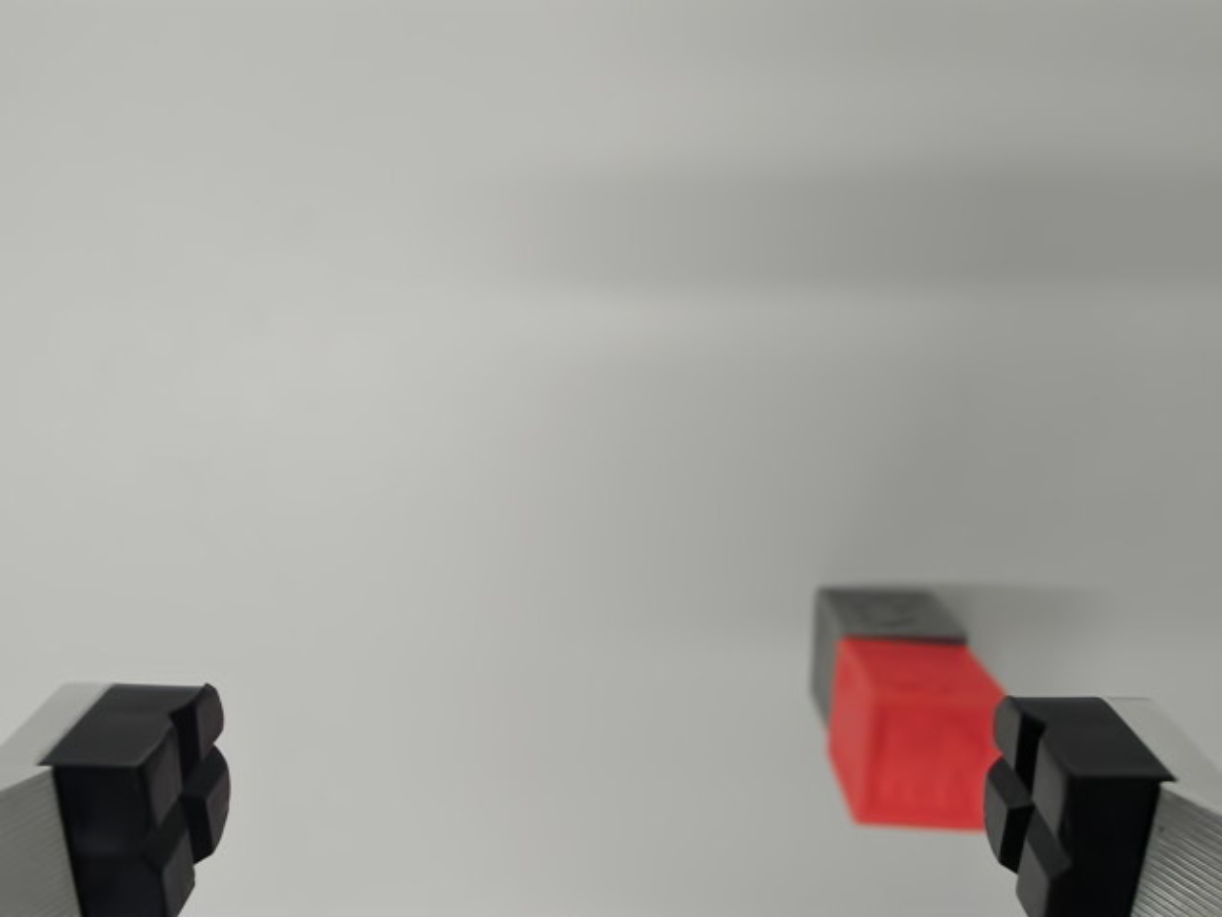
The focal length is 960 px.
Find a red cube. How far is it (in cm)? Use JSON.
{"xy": [909, 730], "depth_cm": 36.5}
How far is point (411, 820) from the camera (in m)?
0.489
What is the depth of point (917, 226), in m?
0.429
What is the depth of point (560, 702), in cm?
47.6
